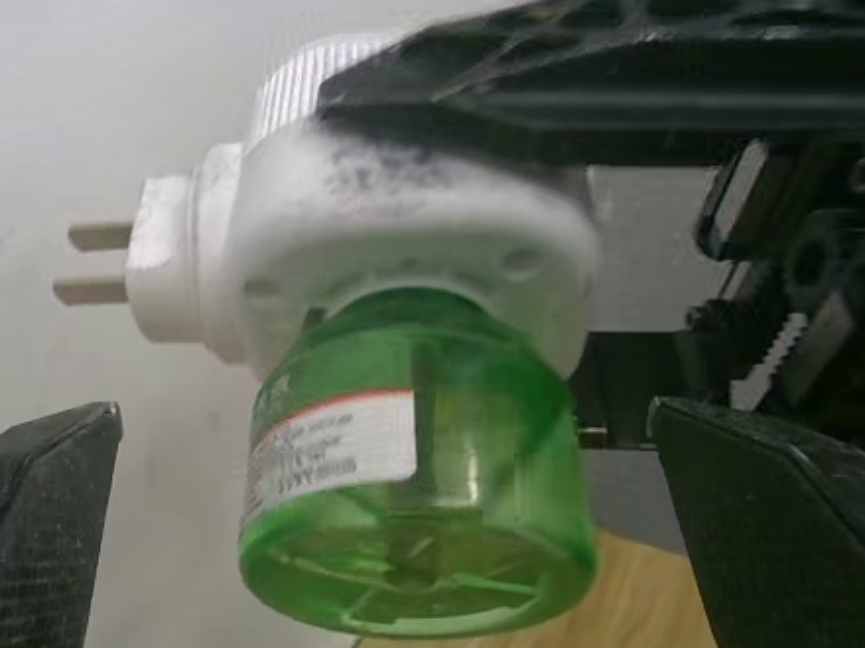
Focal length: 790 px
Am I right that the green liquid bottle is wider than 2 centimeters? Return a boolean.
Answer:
True
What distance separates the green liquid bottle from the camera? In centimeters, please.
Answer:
8.2 centimeters
